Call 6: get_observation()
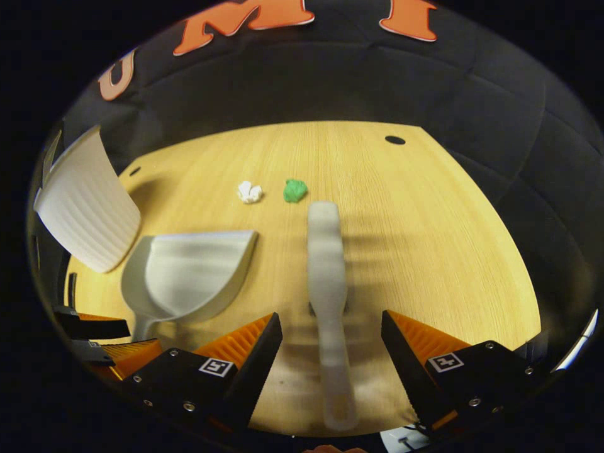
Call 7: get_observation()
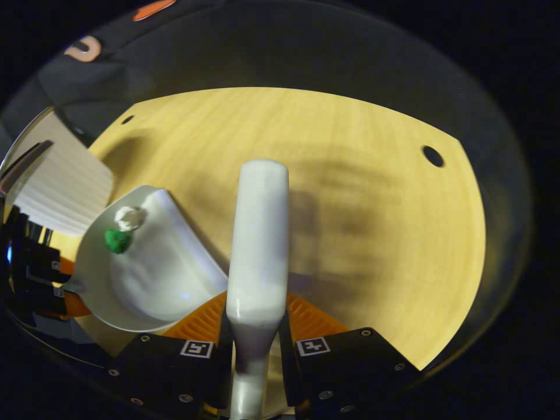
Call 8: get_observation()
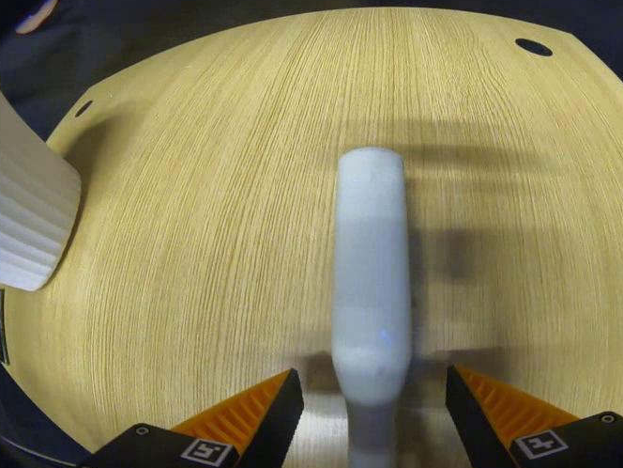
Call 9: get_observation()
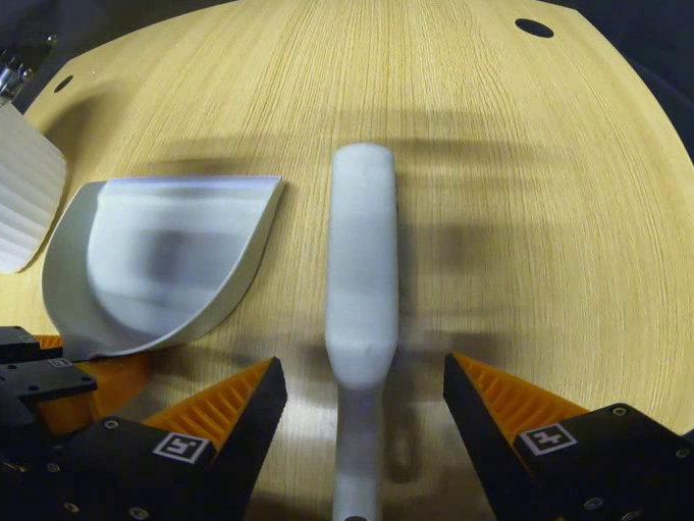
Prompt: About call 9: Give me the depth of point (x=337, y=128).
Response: Approximately 0.225 m.

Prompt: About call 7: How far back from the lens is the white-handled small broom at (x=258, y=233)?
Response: Approximately 0.110 m.

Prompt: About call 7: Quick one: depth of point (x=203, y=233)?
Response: Approximately 0.209 m.

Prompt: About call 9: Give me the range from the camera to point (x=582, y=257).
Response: Approximately 0.180 m.

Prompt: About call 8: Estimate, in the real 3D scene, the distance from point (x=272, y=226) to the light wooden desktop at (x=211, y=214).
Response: Approximately 0.049 m.

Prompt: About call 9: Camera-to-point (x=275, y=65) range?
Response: Approximately 0.259 m.

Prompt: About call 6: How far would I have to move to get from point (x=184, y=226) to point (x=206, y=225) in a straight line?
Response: Approximately 0.044 m.

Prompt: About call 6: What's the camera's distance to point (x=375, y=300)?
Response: Approximately 0.196 m.

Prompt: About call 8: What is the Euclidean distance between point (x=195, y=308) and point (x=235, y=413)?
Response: Approximately 0.095 m.

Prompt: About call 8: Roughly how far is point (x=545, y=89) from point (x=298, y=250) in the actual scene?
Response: Approximately 0.283 m.

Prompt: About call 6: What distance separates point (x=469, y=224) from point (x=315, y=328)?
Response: Approximately 0.291 m.

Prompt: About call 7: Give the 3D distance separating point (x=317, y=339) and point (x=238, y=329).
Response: Approximately 0.050 m.

